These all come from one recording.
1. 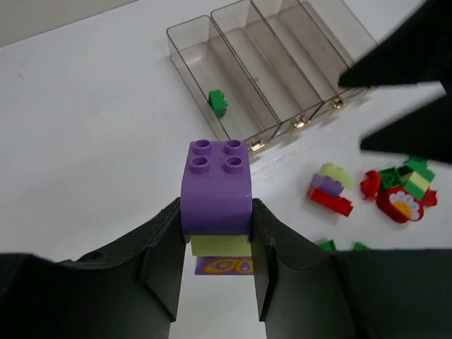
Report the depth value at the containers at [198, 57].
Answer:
Close to 49.2 centimetres.
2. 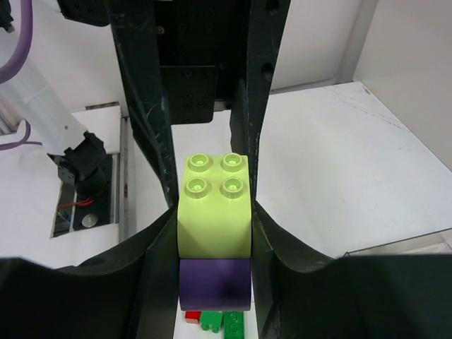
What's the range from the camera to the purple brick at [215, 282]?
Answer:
Roughly 12.2 centimetres.
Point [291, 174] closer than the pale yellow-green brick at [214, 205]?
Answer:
No
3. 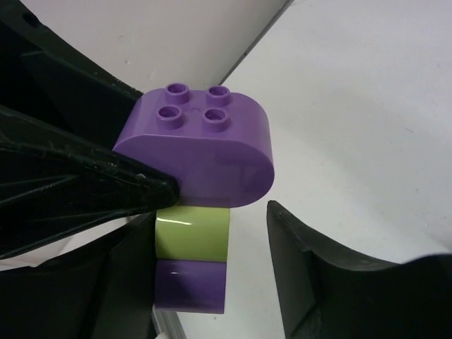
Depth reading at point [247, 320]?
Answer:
The camera is 36.9 centimetres from point [247, 320].
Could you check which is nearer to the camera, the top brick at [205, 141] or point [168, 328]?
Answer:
The top brick at [205, 141], by the look of it.
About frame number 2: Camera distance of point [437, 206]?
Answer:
The camera is 55.9 centimetres from point [437, 206].
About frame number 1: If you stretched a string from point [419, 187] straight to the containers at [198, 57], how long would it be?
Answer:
Close to 43.0 centimetres.
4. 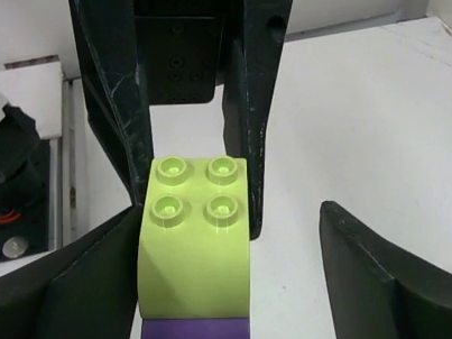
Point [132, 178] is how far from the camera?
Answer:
It's roughly 16.8 centimetres from the lens.
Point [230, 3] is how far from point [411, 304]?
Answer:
Estimated: 14.8 centimetres.
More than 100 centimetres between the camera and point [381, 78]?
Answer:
No
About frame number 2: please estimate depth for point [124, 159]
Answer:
The camera is 67.0 centimetres from point [124, 159].
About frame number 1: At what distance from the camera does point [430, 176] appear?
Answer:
Its depth is about 44.7 centimetres.
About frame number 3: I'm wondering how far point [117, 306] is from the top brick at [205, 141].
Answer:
It's about 5.8 centimetres.
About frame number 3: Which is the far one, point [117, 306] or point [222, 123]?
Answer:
I'd go with point [222, 123].
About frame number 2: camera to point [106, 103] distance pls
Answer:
I'd say 80.3 centimetres.
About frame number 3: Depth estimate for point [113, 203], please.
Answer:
Somewhere near 11.0 centimetres.
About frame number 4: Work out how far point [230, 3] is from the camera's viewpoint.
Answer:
Depth: 18.2 centimetres.
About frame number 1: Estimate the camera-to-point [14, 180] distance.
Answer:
Approximately 39.9 centimetres.
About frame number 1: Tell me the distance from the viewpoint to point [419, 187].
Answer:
Maybe 43.9 centimetres.
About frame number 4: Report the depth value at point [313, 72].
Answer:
75.7 centimetres from the camera.
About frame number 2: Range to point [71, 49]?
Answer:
About 66.9 centimetres.
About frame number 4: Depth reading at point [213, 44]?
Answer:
It's 19.6 centimetres away.
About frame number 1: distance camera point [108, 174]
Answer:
Somewhere near 41.7 centimetres.
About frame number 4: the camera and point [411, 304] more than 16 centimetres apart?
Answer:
No
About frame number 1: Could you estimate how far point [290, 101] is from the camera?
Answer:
48.6 centimetres.
